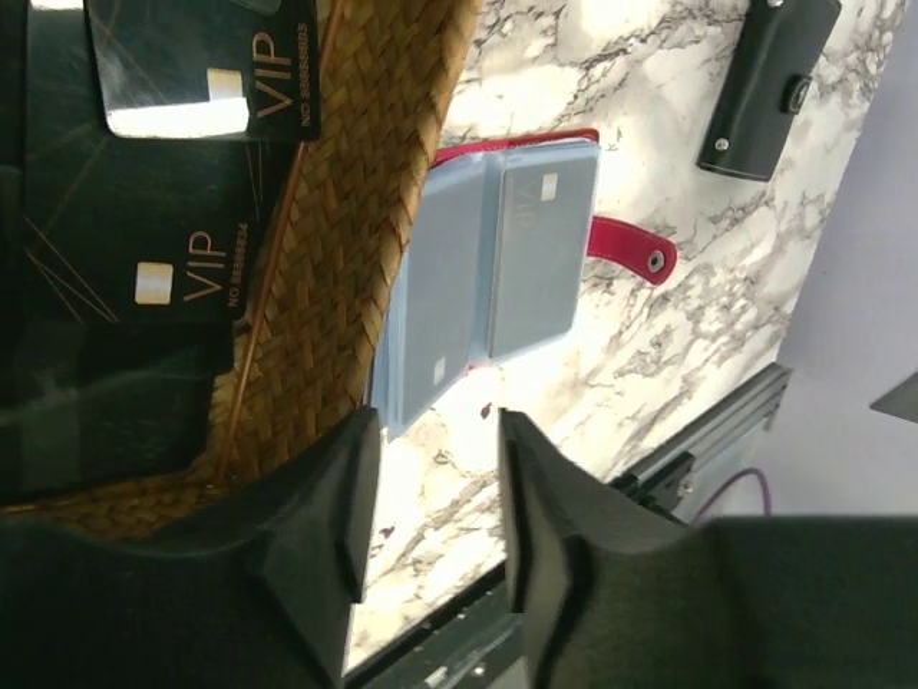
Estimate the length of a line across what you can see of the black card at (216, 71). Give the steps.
Real span ≈ 5.2 cm
Opposite edges: (99, 71), (317, 71)
Span in the image = 317 − 99 = 218 px
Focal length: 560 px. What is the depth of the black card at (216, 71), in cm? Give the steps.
Depth = focal length × real span ÷ span in the image = 560 × 5.2 ÷ 218 = 13.4 cm
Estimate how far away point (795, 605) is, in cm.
3.0
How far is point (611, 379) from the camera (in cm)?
37.9
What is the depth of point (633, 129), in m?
0.280
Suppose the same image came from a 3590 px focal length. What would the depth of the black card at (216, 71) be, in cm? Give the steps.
Depth = focal length × real span ÷ span in the image = 3590 × 5.2 ÷ 218 = 85.6 cm
